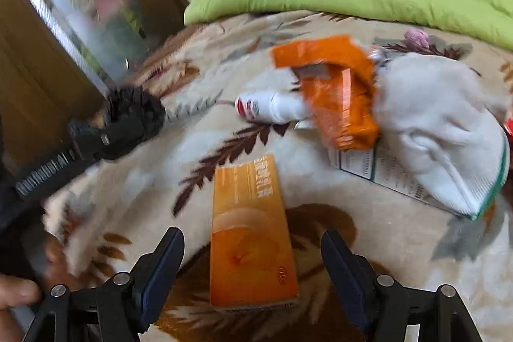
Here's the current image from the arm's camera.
Could you estimate how far the orange box seen at (251, 234) is from the camera?
136 mm
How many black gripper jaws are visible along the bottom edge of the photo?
There are two black gripper jaws along the bottom edge.
Would the orange box seen at (251, 234) go between two walls 30 mm apart? Answer yes or no.
no
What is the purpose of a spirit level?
A spirit level is used to check whether a surface is perfectly horizontal or vertical.
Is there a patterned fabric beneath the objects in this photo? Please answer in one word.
Yes
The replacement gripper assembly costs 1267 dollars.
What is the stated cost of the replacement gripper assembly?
1267 dollars
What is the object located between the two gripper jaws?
It is an orange carton standing or lying on the fabric.
